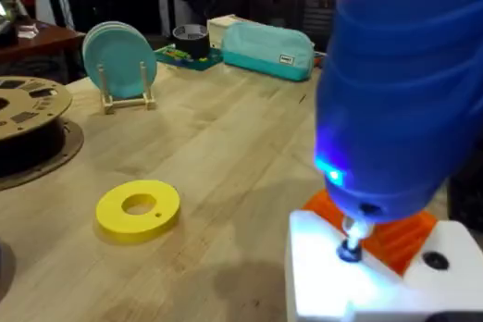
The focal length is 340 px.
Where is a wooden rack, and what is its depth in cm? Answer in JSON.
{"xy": [107, 104], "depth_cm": 57.4}
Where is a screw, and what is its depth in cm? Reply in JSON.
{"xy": [352, 250], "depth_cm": 12.6}
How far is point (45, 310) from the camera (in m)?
0.289
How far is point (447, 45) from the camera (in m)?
0.087
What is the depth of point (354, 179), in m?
0.114
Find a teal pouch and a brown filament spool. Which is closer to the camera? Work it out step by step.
Teal pouch: pixel (257, 46), depth ≈ 77.5 cm
Brown filament spool: pixel (18, 120), depth ≈ 40.8 cm
Compare the depths: 40.8 < 77.5
Closer to the camera: brown filament spool
